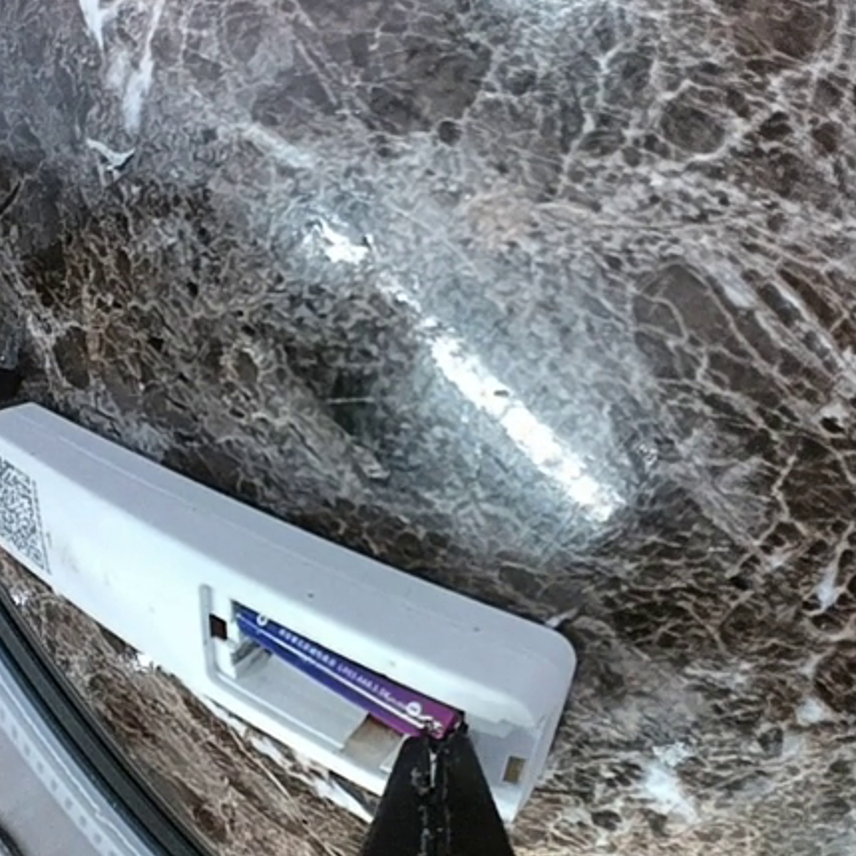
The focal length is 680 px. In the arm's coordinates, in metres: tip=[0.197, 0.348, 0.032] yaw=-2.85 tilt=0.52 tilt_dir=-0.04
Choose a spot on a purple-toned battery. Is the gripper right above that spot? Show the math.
Purple-toned battery: pixel (393, 703)
Where the gripper would land: (494, 687)
Offset right in the picture ≈ -0.008 m
Offset up in the picture ≈ 0.007 m, ignoring height (the point only appears below the landing spot because of the viewpoint)
Picture right, in the arm's axes = (cos(yaw), sin(yaw)) = (cos(-2.85), sin(-2.85)) = (-0.958, -0.287)
Picture up, in the arm's axes = (-sin(yaw), cos(yaw)) = (0.287, -0.958)
Move = offset right × picture right + offset up × picture up = -0.008 × (-0.958, -0.287) + 0.007 × (0.287, -0.958) = (0.010, -0.004) m
New position = tip + move = (0.197, 0.348) + (0.010, -0.004) = (0.207, 0.344) m
Length of the move = √(0.010² + (-0.004)²) = 0.011 m
Lined up (within 0.02 m)? 0.011 < 0.02, so yes
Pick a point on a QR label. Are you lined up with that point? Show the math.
QR label: pixel (6, 488)
Where the gripper would land: (494, 687)
Offset right in the picture ≈ -0.114 m
Offset up in the picture ≈ 0.022 m
Picture right, in the arm's axes = (cos(yaw), sin(yaw)) = (cos(-2.85), sin(-2.85)) = (-0.958, -0.287)
Picture up, in the arm's axes = (-sin(yaw), cos(yaw)) = (0.287, -0.958)
Move = offset right × picture right + offset up × picture up = -0.114 × (-0.958, -0.287) + 0.022 × (0.287, -0.958) = (0.116, 0.012) m
New position = tip + move = (0.197, 0.348) + (0.116, 0.012) = (0.313, 0.360) m
Length of the move = √(0.116² + 0.012²) = 0.117 m
Lined up (within 0.02 m)? 0.117 ≥ 0.02, so no
